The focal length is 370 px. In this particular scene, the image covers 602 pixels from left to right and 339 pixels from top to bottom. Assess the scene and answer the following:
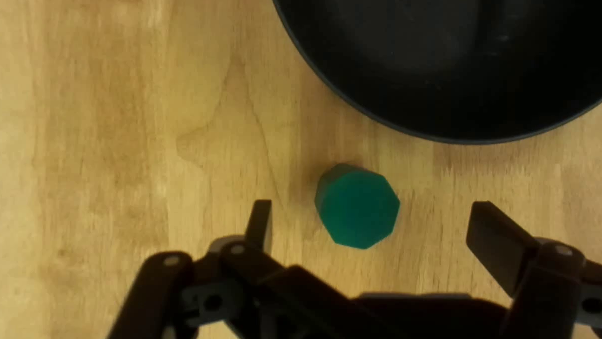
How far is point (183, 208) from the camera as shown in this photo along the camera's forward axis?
215 mm

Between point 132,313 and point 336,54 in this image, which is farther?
point 336,54

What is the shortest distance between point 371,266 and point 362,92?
4.15 inches

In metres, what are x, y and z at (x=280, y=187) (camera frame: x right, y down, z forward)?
(-0.012, 0.011, 0.215)

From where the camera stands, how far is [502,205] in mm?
219

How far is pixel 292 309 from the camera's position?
0.084m

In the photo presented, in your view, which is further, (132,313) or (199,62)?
(199,62)

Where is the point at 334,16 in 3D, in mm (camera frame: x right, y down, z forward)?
(18, -84, 200)

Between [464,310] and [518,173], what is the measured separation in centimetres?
15.7

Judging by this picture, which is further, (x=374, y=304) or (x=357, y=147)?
(x=357, y=147)

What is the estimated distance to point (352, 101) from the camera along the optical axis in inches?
5.67

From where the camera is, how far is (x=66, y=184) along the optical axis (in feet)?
0.696

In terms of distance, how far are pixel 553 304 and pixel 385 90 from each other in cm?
13.4

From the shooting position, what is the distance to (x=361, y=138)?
0.700 ft

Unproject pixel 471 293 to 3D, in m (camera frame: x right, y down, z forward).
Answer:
(0.103, 0.075, 0.223)

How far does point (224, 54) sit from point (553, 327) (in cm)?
19.0

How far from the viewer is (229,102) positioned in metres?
0.210

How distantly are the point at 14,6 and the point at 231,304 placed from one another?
0.693 ft

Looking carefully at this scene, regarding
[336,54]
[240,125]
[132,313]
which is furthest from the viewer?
[240,125]

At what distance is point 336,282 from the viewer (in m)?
0.221

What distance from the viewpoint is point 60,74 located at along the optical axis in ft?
0.680

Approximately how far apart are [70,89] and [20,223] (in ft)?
0.276

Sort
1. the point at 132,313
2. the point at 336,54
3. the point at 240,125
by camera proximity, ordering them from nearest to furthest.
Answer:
the point at 132,313 < the point at 336,54 < the point at 240,125
